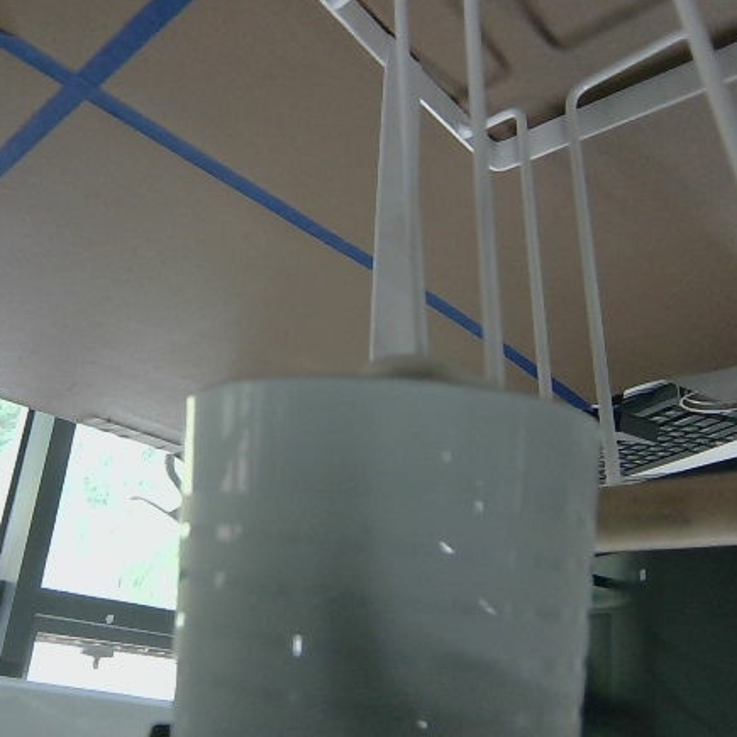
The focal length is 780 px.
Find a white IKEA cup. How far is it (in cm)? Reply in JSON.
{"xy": [390, 532], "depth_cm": 9.2}
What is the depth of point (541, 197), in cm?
34.4
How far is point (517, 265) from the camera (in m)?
0.397
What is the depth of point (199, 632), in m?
0.104
